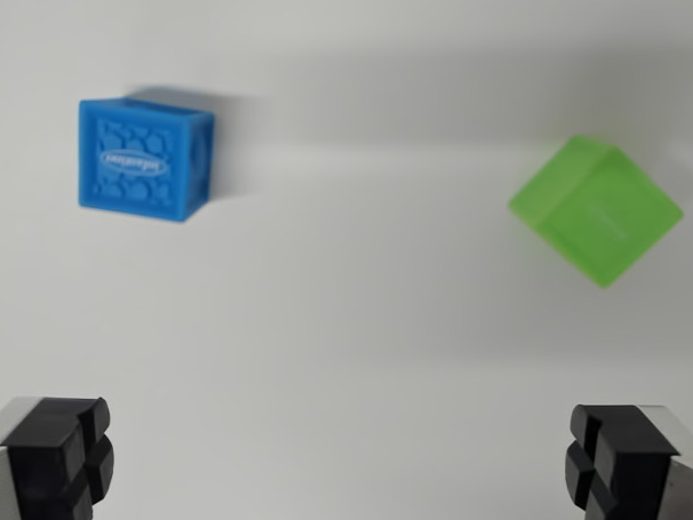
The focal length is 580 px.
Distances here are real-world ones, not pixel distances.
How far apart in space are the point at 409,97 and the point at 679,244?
0.18 metres

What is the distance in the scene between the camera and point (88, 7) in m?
0.32

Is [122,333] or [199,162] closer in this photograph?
[199,162]

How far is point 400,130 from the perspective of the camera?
0.34 meters

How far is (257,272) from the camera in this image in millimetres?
361

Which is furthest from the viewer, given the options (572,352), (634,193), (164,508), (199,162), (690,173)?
(164,508)

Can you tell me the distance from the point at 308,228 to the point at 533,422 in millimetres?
198

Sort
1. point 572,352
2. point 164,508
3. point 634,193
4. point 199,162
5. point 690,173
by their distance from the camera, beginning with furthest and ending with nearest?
point 164,508
point 572,352
point 690,173
point 199,162
point 634,193

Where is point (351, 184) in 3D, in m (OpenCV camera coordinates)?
(0.003, -0.045, 0.344)

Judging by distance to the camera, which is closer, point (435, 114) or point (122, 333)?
point (435, 114)

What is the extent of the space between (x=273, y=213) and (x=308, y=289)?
0.05 metres

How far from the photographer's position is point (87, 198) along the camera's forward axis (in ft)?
0.97

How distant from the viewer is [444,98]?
32.9 centimetres

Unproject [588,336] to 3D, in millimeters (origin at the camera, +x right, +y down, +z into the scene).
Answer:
(153, 49, 366)

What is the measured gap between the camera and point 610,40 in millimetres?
318

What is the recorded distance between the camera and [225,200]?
349 millimetres

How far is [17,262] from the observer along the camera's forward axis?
0.36 metres

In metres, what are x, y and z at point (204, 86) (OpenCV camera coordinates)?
(-0.080, -0.098, 0.331)

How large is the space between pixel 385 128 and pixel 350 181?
0.04 meters

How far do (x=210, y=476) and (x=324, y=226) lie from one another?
0.640 ft

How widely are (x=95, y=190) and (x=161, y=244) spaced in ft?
0.22

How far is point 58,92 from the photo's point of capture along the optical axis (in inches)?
13.16

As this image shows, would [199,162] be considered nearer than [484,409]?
Yes
